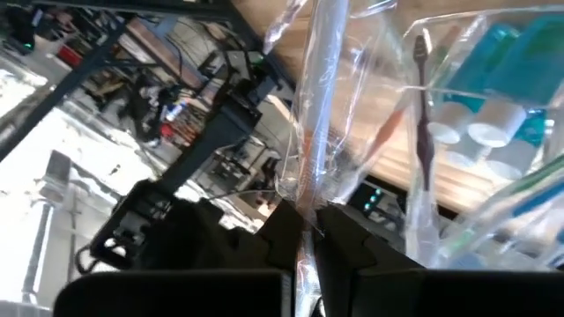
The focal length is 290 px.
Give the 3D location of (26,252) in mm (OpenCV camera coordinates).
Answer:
(-2420, 862, 2659)

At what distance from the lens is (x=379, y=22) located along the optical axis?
27.6 centimetres

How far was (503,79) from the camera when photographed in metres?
0.177

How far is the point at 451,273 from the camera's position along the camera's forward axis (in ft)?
0.113

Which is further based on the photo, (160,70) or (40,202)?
(40,202)

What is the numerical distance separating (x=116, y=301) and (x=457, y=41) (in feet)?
0.907

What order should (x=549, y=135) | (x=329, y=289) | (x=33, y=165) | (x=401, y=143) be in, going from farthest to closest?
(x=33, y=165), (x=401, y=143), (x=549, y=135), (x=329, y=289)

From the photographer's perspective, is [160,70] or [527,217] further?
[160,70]

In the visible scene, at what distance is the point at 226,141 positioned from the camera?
1.677 feet

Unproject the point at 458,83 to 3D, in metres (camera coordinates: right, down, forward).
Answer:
(0.118, -0.053, 0.191)

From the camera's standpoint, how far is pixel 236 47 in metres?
0.513

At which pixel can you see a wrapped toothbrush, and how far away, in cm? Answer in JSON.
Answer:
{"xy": [319, 106], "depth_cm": 9.7}

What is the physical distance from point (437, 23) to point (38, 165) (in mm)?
3755

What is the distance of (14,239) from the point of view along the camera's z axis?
262.9 cm

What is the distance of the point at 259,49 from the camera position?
1.607 feet

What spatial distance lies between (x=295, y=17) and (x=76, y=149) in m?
3.584

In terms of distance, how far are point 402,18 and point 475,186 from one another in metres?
0.303

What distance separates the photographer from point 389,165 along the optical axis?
1.918 feet
